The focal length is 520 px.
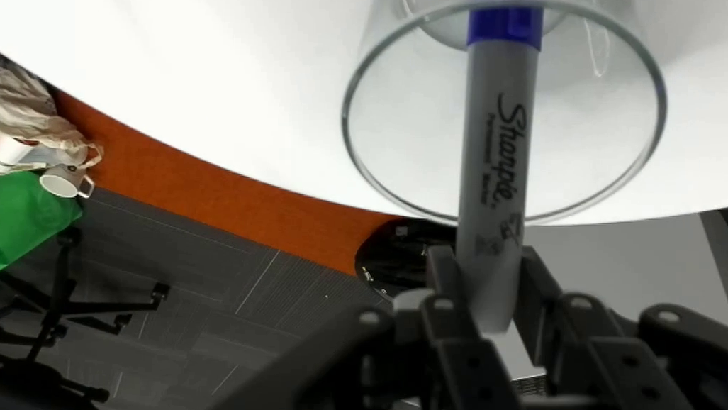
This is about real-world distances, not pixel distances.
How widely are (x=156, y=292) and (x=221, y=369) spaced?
88.0 centimetres

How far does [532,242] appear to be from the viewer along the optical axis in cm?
118.0

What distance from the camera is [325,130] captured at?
0.864ft

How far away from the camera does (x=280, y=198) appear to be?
1.586m

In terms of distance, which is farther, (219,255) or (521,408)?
(219,255)

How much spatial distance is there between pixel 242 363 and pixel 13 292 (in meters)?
1.094

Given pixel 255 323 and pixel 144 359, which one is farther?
pixel 144 359

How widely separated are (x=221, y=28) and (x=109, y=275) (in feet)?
7.201

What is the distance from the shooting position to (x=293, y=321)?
2274 mm

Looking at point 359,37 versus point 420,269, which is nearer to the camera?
point 359,37

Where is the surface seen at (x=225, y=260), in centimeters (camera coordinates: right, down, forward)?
(-51.2, 20.8, 195.0)

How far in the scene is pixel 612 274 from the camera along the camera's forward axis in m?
0.991

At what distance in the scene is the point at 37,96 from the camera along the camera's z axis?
1348mm

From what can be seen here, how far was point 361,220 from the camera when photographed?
5.285ft

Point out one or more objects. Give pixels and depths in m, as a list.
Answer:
- grey-and-purple cylindrical plastic marker (497,147): 0.147 m

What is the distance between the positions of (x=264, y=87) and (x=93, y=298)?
2.438 meters

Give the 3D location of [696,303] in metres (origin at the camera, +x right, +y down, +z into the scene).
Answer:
(0.559, 0.165, 0.848)

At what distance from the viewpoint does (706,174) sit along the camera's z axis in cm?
25.5
